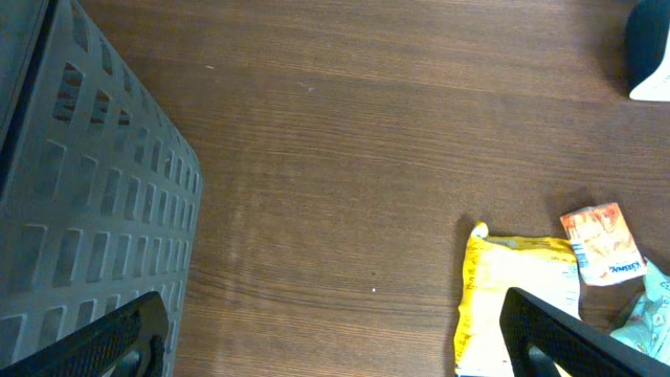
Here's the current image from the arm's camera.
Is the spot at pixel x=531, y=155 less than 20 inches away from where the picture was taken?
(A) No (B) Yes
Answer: (B) Yes
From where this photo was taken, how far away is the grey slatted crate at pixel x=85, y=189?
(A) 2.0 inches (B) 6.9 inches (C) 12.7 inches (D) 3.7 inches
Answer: (B) 6.9 inches
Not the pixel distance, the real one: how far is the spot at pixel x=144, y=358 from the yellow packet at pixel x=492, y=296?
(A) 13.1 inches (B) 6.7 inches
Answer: (A) 13.1 inches
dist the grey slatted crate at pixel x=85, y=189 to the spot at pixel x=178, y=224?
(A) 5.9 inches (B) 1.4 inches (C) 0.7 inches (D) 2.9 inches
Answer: (A) 5.9 inches
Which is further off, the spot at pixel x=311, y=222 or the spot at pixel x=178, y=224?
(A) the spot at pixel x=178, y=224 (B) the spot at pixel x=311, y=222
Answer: (B) the spot at pixel x=311, y=222
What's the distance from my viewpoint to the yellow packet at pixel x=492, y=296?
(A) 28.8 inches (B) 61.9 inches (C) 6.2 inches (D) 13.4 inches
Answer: (D) 13.4 inches
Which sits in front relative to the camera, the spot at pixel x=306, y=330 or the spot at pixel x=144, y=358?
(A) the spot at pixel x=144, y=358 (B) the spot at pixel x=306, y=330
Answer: (A) the spot at pixel x=144, y=358
